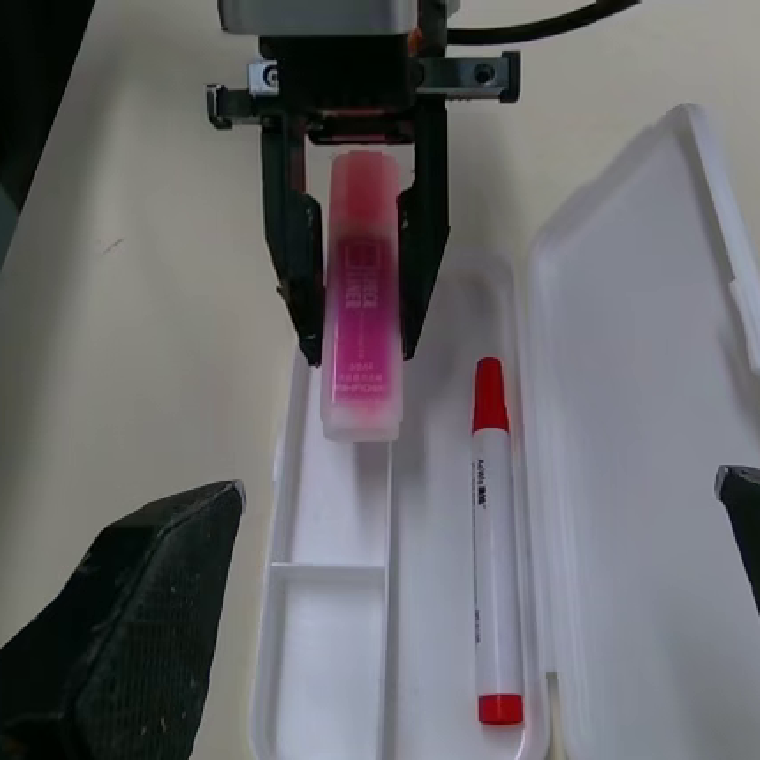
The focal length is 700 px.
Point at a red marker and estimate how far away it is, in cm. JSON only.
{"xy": [494, 522], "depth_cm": 23.0}
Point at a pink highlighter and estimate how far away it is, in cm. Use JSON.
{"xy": [361, 396], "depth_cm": 21.6}
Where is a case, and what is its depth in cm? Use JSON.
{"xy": [640, 352], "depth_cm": 21.2}
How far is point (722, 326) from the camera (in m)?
0.183
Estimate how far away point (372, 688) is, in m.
0.212
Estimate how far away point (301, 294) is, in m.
0.221
